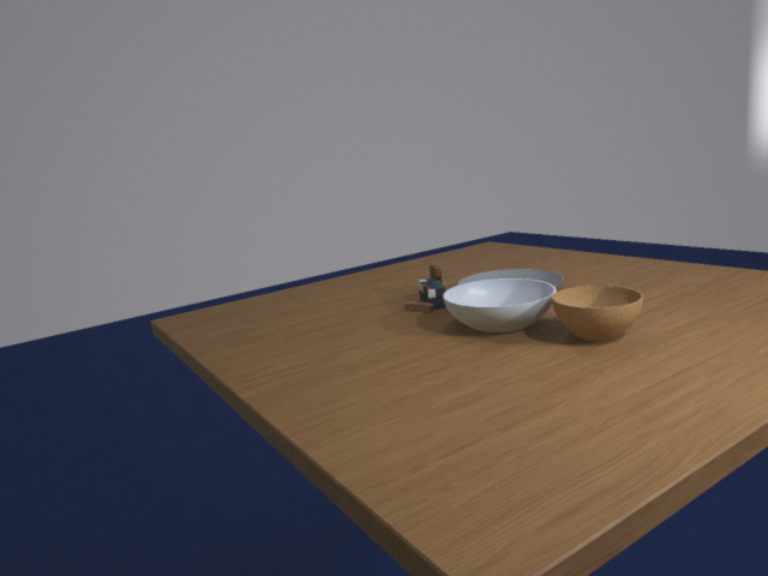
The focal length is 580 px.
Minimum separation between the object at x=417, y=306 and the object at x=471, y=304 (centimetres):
6
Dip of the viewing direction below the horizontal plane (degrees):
13
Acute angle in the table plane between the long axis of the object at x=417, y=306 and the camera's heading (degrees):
51
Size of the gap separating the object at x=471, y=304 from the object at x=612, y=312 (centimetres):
1
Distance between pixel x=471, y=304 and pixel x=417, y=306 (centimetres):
10
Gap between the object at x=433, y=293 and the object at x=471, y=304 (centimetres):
5
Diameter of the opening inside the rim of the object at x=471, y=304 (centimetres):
17
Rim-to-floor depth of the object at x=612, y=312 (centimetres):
5
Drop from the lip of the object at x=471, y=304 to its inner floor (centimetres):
4
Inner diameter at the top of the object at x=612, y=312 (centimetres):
11
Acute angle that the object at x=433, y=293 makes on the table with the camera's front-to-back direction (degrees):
7
